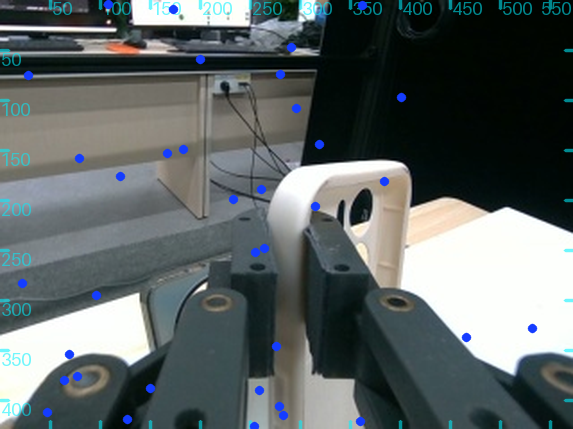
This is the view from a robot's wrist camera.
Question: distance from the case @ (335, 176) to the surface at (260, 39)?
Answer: 195.3 centimeters

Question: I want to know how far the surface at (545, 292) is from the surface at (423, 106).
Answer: 101.5 centimeters

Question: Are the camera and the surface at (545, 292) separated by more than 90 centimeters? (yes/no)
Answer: no

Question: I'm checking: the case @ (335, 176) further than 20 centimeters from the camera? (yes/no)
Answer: no

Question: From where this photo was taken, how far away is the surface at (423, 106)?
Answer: 135.9 centimeters

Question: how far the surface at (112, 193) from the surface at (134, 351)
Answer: 185.0 centimeters

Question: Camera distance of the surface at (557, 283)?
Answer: 48.7 centimeters

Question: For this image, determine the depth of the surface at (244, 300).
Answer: 7.1 centimeters

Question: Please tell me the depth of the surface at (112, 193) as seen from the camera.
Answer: 199.9 centimeters

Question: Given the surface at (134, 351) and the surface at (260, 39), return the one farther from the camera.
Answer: the surface at (260, 39)

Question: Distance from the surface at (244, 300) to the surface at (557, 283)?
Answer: 53.3 centimeters

